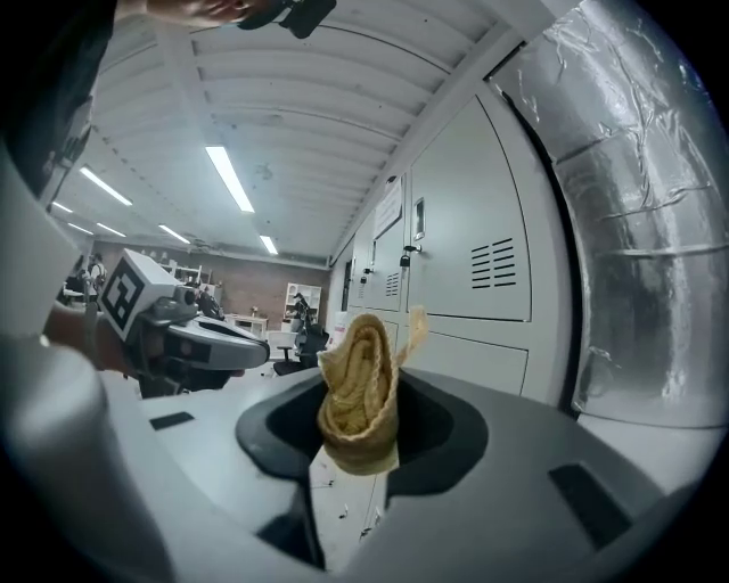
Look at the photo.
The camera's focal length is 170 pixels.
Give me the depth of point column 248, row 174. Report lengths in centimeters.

177.0

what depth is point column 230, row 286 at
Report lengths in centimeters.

456.6

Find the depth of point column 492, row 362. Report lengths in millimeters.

175

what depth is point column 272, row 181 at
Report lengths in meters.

1.945

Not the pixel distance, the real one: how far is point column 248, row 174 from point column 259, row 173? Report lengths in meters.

0.783

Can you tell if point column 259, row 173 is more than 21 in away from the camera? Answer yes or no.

Yes

